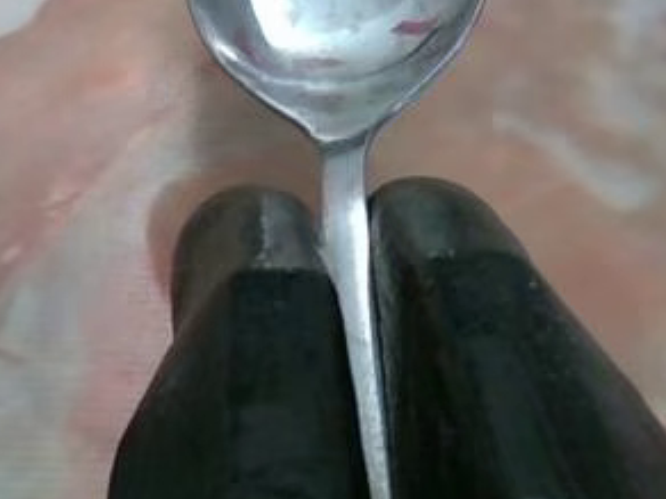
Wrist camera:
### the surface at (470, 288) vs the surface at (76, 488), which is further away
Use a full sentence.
Comparing how far the surface at (470, 288) and the surface at (76, 488) are from the camera, the farther is the surface at (76, 488).

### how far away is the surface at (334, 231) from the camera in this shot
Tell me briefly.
The surface at (334, 231) sits 10.9 centimeters from the camera.

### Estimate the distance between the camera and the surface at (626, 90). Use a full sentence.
The surface at (626, 90) appears at a camera distance of 18.0 centimeters.

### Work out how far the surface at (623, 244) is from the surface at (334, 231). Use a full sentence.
The distance separating the surface at (623, 244) and the surface at (334, 231) is roughly 6.9 centimeters.

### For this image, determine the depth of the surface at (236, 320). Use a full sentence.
The image puts the surface at (236, 320) at a depth of 7.0 centimeters.

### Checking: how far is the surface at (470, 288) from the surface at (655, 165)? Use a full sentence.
Between the surface at (470, 288) and the surface at (655, 165), the distance is 10.9 centimeters.

